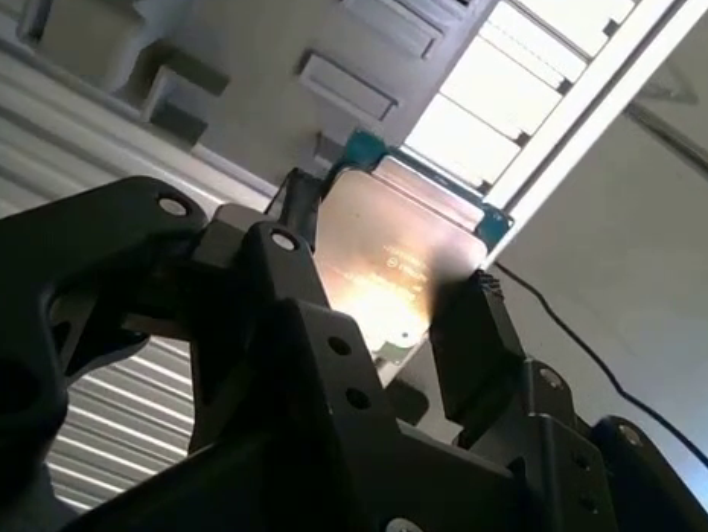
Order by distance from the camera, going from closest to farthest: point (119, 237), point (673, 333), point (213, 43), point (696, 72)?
point (119, 237) < point (213, 43) < point (696, 72) < point (673, 333)

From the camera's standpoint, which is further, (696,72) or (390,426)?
(696,72)

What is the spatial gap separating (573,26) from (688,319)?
1.346 meters

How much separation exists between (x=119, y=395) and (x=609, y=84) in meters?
0.432

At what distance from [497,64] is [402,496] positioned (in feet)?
1.092

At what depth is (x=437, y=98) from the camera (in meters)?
0.367

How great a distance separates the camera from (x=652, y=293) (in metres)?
1.420

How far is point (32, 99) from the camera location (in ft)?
1.214

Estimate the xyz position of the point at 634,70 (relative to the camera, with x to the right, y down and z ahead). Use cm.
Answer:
(16.7, -11.7, 35.4)

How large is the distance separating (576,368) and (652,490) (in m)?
1.565

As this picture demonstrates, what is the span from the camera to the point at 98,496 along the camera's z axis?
56.3cm

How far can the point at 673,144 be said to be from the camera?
615 millimetres

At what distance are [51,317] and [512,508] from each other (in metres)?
0.067

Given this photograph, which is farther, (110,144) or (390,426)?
(110,144)

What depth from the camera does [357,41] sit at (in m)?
0.343

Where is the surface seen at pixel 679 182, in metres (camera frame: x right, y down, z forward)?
(0.701, -0.180, 1.269)

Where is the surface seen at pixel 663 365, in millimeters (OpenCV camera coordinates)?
(807, 258, 1540)

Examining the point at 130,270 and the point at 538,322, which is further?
the point at 538,322

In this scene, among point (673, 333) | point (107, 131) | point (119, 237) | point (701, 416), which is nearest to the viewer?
point (119, 237)

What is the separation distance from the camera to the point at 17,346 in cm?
6.7

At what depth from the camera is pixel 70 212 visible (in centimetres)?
9.2

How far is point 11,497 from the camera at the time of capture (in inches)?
2.43
